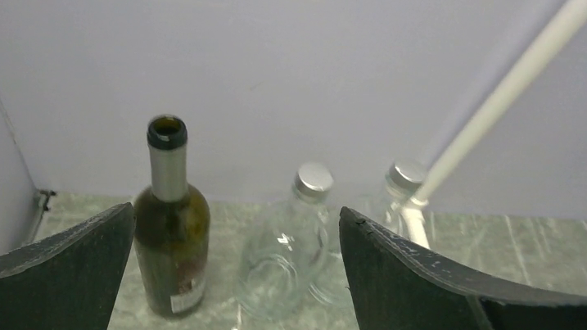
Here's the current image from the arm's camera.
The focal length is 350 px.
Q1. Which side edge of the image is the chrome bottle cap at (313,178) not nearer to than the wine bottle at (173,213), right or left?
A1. left

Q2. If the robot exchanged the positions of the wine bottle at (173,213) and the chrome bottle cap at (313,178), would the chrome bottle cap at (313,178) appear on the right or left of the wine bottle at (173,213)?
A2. left

